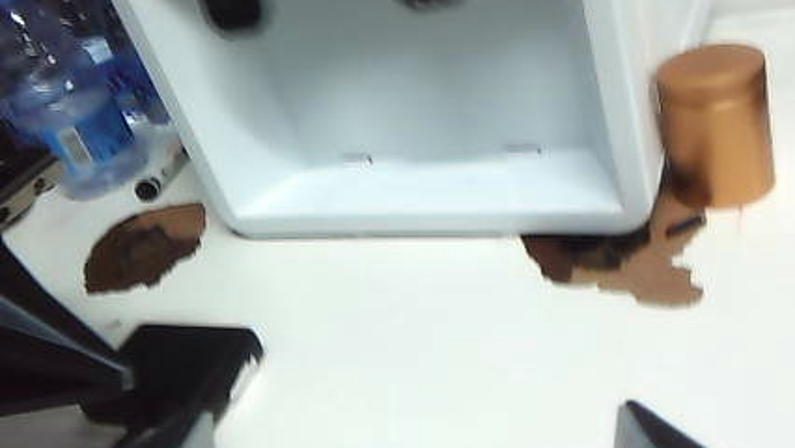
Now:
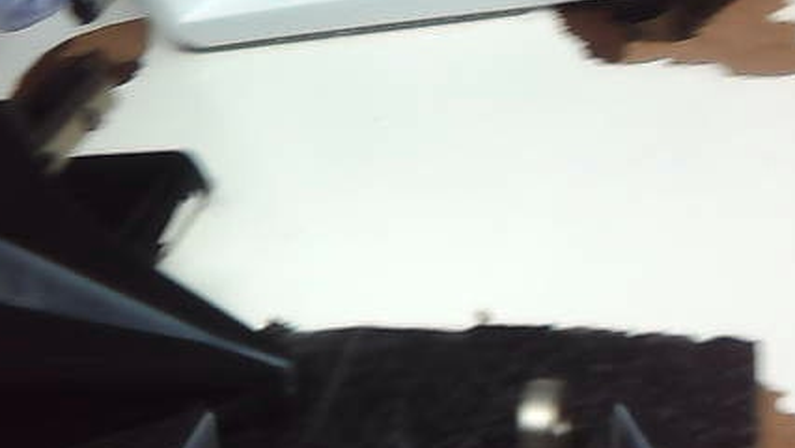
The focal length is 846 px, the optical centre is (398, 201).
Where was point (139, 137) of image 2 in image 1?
[200, 304]
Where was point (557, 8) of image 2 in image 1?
[523, 236]
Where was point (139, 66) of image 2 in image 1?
[198, 245]
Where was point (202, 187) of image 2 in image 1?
[256, 354]
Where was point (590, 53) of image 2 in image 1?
[544, 273]
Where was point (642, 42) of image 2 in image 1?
[581, 269]
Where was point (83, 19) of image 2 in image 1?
[145, 199]
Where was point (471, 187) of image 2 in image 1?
[457, 372]
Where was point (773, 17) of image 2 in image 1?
[670, 262]
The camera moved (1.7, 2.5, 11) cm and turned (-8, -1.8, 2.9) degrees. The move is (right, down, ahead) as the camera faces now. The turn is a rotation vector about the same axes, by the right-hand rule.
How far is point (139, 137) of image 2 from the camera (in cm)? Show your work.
Same point in image 1: (200, 304)
Lens distortion: small
With the camera's turn undone = (200, 304) rotated by (8, 1.8, -2.9) degrees = (232, 194)
Disparity in x = 232 - 139 = 93 px
Pixels from centre = 232 - 398 = -166 px
Depth = (focal length × move right - pixels from centre × move ahead) / disparity = (846 × 1.7 - (-166) × 11) / 93 = (1438.2 - (-1826)) / 93 = 3264.2 / 93 = 35.1 cm
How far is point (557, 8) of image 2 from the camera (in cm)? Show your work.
Same point in image 1: (523, 236)
Lens distortion: small
With the camera's turn undone = (523, 236) rotated by (8, 1.8, -2.9) degrees = (550, 110)
Disparity in y = 110 - 8 = 102 px
Pixels from centre = 110 - 201 = -91 px
Depth = (focal length × move down - pixels from centre × move ahead) / disparity = (846 × 2.5 - (-91) × 11) / 102 = (2115 - (-1001)) / 102 = 3116 / 102 = 30.5 cm
